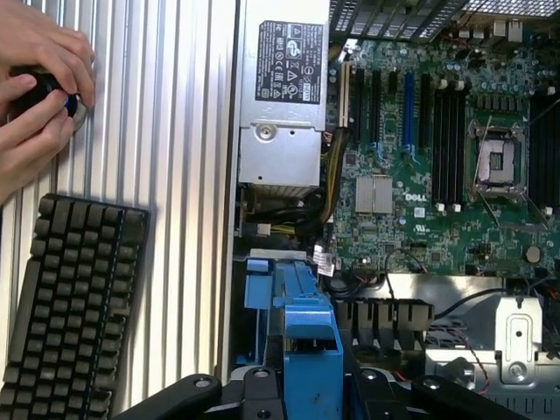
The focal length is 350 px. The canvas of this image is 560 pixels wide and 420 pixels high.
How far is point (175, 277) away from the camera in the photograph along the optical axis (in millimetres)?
424

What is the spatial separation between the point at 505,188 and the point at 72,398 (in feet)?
1.820

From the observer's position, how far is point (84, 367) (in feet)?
1.228

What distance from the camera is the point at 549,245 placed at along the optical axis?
41.8 centimetres

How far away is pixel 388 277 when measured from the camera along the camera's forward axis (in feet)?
1.382

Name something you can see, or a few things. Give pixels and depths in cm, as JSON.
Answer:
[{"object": "blue carrier", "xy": [311, 346], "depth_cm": 11.0}, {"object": "keyboard", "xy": [69, 306], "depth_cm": 38.1}]

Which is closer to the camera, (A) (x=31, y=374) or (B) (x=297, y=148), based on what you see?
(B) (x=297, y=148)

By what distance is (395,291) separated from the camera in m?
0.422

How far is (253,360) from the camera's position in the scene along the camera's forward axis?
29.9cm

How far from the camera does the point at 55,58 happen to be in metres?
0.352

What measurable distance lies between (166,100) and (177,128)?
38mm

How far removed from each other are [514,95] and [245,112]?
36.2cm

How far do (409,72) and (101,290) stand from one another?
442mm

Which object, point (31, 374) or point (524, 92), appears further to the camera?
point (524, 92)

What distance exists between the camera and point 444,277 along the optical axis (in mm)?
426

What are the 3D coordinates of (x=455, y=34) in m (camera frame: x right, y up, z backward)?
(0.213, 0.217, -0.412)

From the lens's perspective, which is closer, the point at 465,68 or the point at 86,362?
the point at 86,362

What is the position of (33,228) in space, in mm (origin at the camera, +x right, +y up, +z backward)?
(-295, -18, -409)
